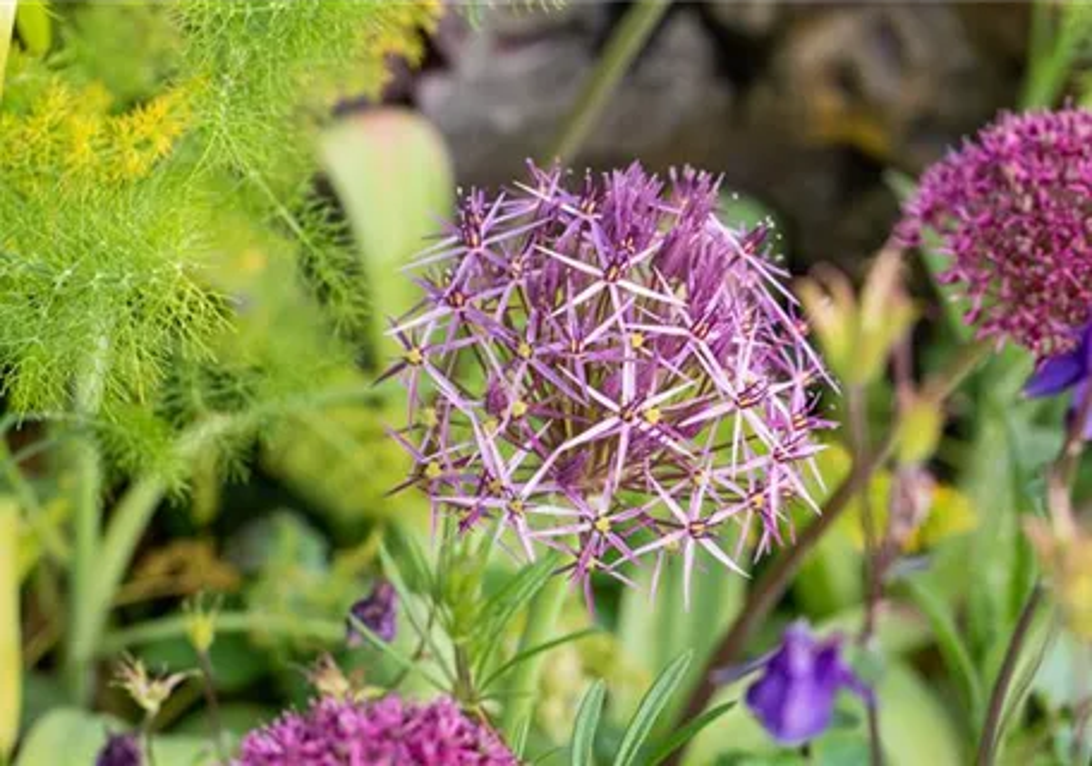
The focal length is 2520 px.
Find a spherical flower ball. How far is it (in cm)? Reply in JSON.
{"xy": [611, 377], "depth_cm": 70.3}
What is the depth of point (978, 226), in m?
0.78
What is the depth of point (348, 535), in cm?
115.3
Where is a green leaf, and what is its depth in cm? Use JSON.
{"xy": [389, 195], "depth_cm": 113.1}
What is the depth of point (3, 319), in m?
0.77
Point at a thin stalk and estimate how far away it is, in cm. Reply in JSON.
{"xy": [85, 520], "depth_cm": 99.4}
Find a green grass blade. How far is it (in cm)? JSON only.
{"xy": [949, 642], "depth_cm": 88.8}
